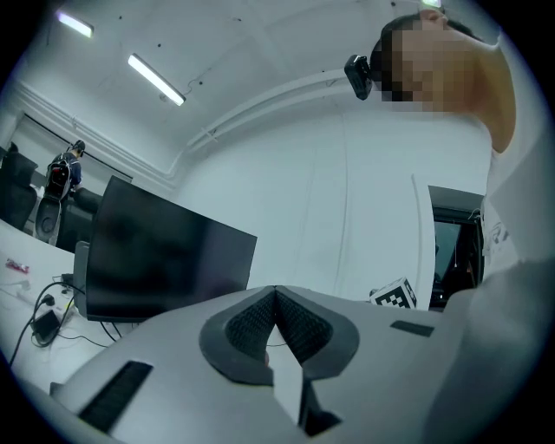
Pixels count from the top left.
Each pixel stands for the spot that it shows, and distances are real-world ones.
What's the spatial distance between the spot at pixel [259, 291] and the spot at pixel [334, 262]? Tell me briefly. 0.82 m
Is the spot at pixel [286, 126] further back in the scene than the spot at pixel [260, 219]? Yes
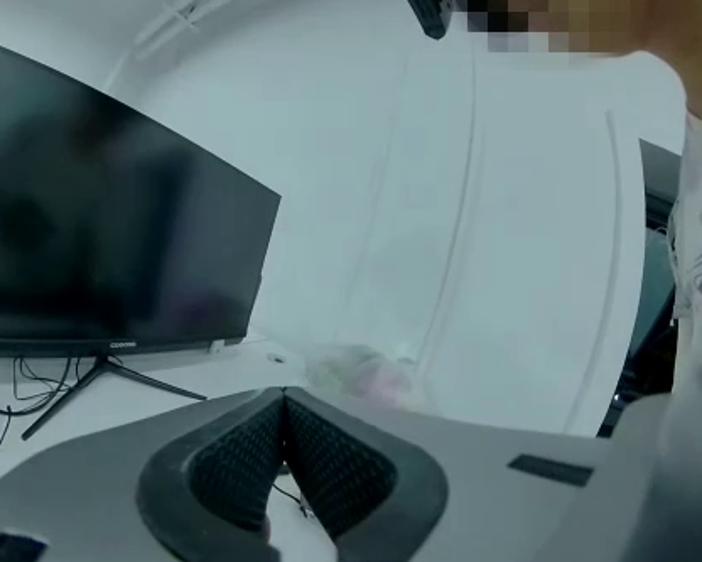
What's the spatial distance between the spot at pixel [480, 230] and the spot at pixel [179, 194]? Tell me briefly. 0.81 m
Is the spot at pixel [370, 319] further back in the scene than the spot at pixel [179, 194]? Yes
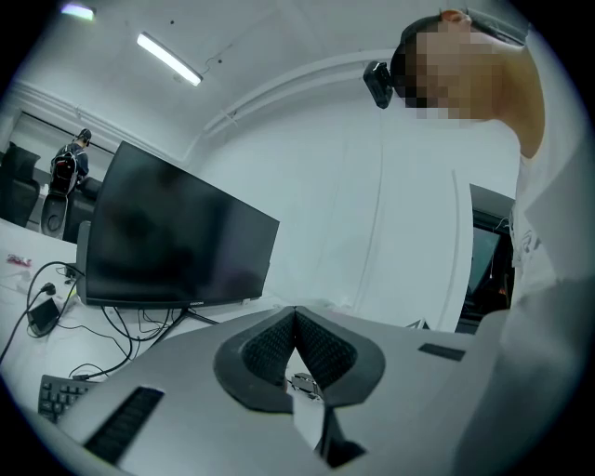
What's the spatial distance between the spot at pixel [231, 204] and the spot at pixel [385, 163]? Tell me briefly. 1.01 m
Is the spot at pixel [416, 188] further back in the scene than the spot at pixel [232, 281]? Yes
